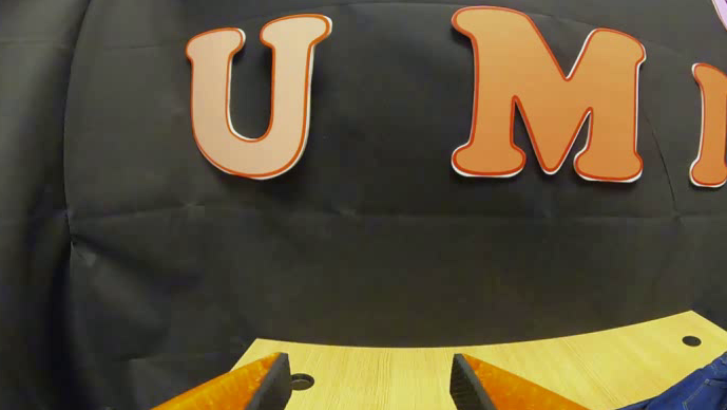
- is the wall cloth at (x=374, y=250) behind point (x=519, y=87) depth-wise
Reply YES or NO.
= YES
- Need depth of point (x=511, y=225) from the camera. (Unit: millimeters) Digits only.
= 500
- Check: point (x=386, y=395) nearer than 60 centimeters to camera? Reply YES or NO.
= YES
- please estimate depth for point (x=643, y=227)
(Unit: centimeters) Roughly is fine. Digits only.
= 48
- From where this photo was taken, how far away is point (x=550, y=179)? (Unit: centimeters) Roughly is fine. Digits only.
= 47
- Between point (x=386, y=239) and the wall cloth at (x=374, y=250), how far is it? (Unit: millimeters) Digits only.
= 31
